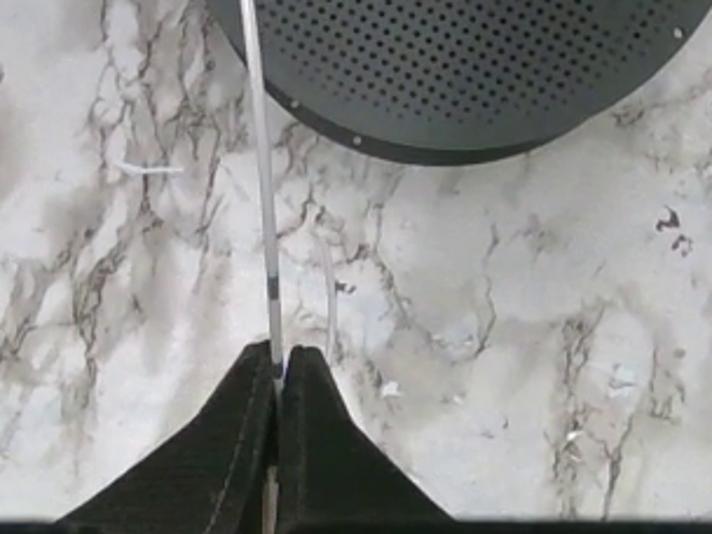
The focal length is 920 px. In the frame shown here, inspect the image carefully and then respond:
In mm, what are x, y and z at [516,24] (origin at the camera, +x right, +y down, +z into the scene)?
(54, -82, 312)

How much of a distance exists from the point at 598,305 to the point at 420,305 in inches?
2.87

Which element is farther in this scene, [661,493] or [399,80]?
[661,493]

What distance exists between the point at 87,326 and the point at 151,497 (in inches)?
12.22

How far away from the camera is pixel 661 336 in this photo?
14.95 inches

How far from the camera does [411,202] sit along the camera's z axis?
380 mm

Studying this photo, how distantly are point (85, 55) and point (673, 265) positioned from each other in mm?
259

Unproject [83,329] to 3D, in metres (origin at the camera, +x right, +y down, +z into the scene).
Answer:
(-0.114, 0.026, 0.381)

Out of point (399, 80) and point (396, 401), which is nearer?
point (399, 80)

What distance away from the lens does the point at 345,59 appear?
0.31m

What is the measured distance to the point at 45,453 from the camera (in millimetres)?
382

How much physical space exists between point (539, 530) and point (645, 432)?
1.209 ft

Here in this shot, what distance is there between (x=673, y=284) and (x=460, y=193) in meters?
0.10

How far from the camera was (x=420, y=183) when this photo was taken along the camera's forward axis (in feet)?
1.25

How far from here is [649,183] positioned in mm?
379

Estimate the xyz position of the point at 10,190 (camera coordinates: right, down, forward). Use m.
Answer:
(-0.146, -0.032, 0.381)

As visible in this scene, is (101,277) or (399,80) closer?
(399,80)

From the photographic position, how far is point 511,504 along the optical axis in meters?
0.38

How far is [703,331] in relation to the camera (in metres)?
0.38

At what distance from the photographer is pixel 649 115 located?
14.91 inches

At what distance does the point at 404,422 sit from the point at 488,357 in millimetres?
44
